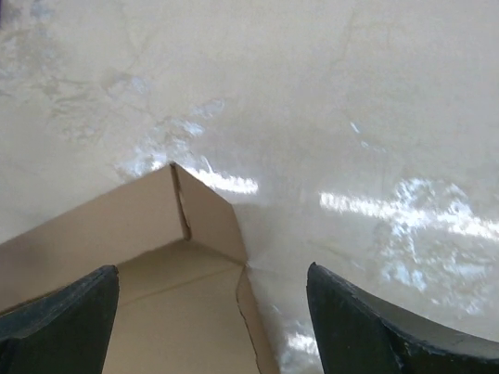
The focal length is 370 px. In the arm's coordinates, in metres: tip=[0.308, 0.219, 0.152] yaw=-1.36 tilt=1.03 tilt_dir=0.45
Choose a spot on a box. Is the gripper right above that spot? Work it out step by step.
Box: pixel (191, 373)
Where the gripper would land: (280, 269)
Error right in the image ~ -0.075 m
Error up in the image ~ -0.085 m
Image right, in the arm's axes = (cos(yaw), sin(yaw)) = (cos(-1.36), sin(-1.36)) = (0.209, -0.978)
Image up, in the arm's axes = (-sin(yaw), cos(yaw)) = (0.978, 0.209)
Move = error right * image right + error up * image up = -0.075 * (0.209, -0.978) + (-0.085) * (0.978, 0.209) = (-0.099, 0.056) m
Target = tip + move = (0.308, 0.219) + (-0.099, 0.056) = (0.209, 0.275) m
Length of the move = sqrt((-0.099)**2 + 0.056**2) = 0.114 m
Lined up (within 0.02 m)? 0.114 >= 0.02, so no
